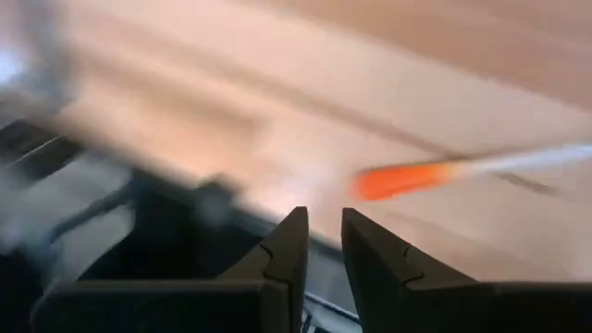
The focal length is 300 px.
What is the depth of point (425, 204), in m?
0.191
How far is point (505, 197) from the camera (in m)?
0.171
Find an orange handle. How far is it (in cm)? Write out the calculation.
Position in the image: (381, 183)
Endpoints: (355, 187), (451, 174)
Size in the image = √((451 - 355)² + (187 - 174)²) = 97 px
Real size ≈ 5.7 cm
Distance = focal length · real size / size in the image = 300 · 5.7 / 97 = 17.6 cm
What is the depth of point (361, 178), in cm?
19.3
